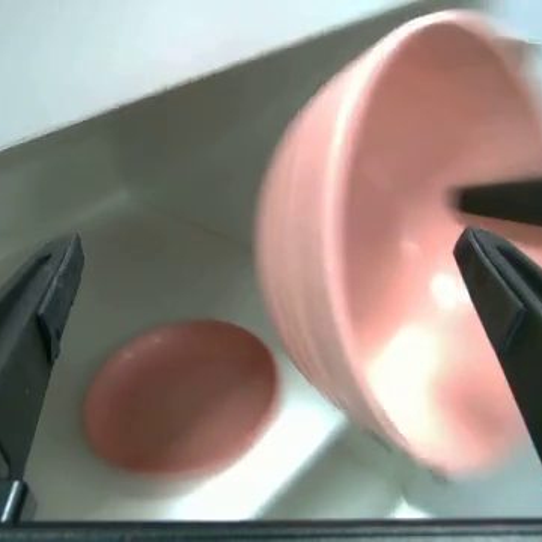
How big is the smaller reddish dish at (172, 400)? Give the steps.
Actual size ≈ 17.2 cm
Opposite edges: (83, 400), (279, 400)
Apparent size = 279 - 83 = 196 px
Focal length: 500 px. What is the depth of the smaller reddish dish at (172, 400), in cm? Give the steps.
Distance from the camera = focal length * actual size / apparent size = 500 * 17.2 / 196 = 43.9 cm
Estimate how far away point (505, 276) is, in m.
0.109
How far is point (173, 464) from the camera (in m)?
0.376
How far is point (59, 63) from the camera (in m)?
0.151
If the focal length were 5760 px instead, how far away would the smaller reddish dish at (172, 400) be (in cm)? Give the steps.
Distance from the camera = focal length * actual size / apparent size = 5760 * 17.2 / 196 = 505.5 cm
